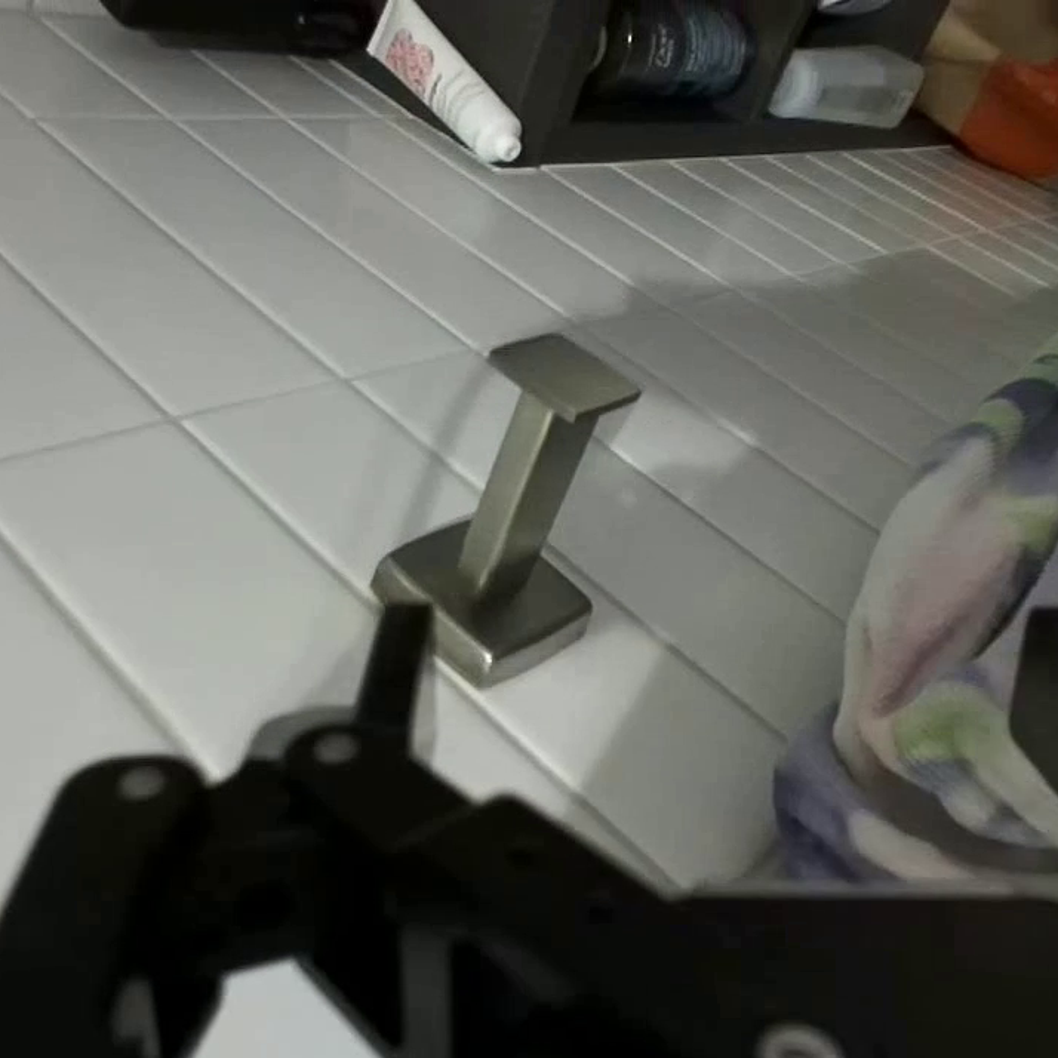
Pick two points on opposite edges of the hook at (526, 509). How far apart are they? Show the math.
True size ≈ 9.5 cm
Edge pixels: (446, 661), (605, 363)
Size in pixels = √((605 − 446)² + (661 − 363)²) = 338 px
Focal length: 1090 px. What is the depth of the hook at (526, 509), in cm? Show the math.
Distance from the camera = focal length × true size ÷ size in pixels = 1090 × 9.5 ÷ 338 = 30.6 cm
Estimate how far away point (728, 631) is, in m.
0.368
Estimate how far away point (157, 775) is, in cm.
10.7
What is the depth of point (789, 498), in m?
0.456
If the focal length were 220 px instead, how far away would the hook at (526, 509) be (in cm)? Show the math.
Distance from the camera = focal length × true size ÷ size in pixels = 220 × 9.5 ÷ 338 = 6.2 cm
